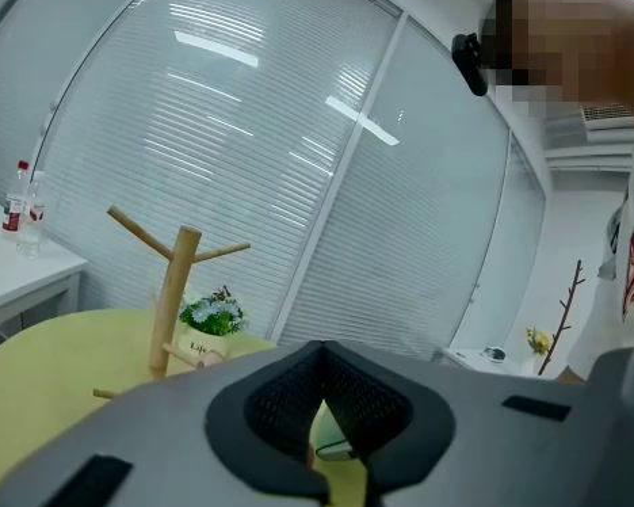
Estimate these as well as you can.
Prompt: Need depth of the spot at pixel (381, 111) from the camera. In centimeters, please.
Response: 69.4 centimeters

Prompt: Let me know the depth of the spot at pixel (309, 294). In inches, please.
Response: 29.4 inches

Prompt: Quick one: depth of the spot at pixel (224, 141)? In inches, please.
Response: 22.3 inches

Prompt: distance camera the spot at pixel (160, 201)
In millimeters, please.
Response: 542 millimeters

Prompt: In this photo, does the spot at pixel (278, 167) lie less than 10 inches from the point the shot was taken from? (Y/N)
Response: N

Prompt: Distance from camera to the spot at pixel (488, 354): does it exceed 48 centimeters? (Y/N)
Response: Y

